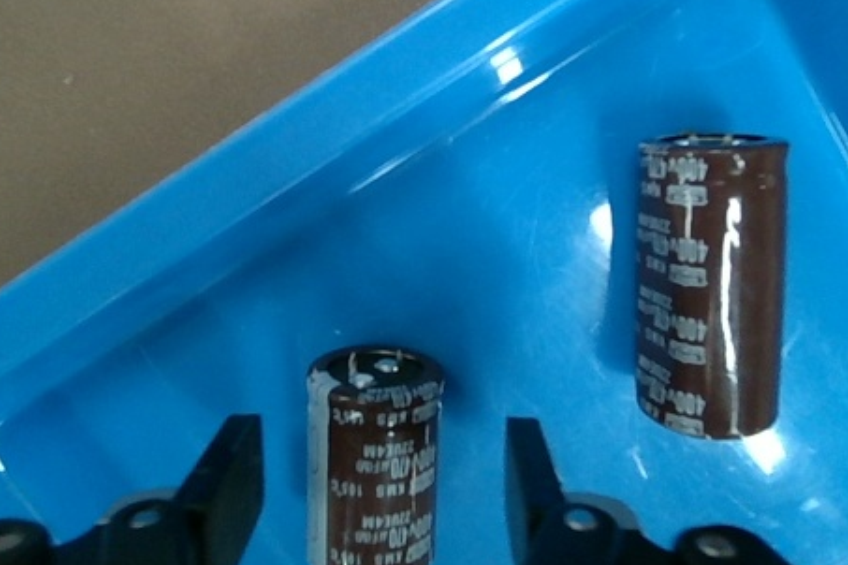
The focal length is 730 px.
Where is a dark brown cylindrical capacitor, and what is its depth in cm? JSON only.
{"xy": [714, 188], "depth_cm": 14.2}
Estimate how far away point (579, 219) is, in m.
0.171
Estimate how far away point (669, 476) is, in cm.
18.3
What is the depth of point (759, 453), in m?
0.181
